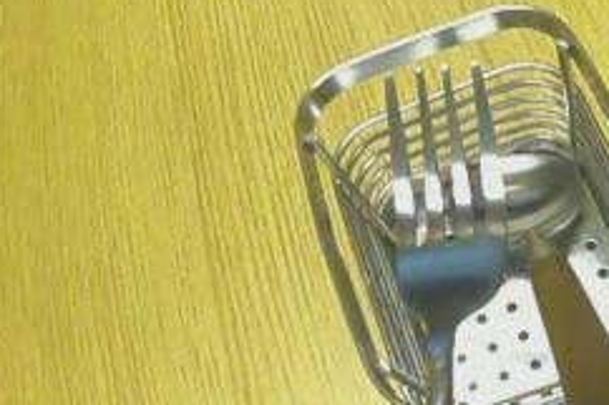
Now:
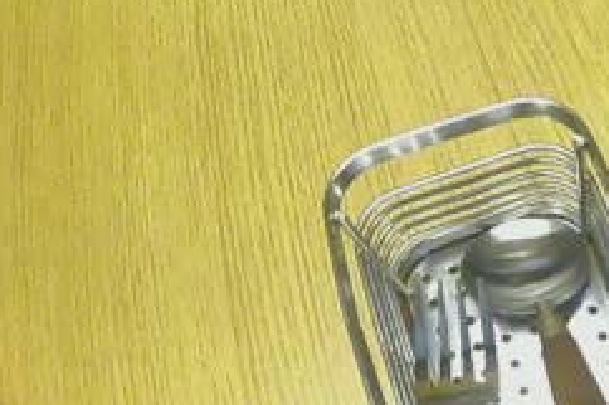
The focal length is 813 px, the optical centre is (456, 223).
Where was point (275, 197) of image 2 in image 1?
[252, 155]
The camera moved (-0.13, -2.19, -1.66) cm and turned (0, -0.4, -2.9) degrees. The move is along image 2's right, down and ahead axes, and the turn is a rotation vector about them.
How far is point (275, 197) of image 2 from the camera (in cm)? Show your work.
In image 1: (252, 155)
Lens distortion: too large to triangulate
Depth by eye ~ 33.9 cm
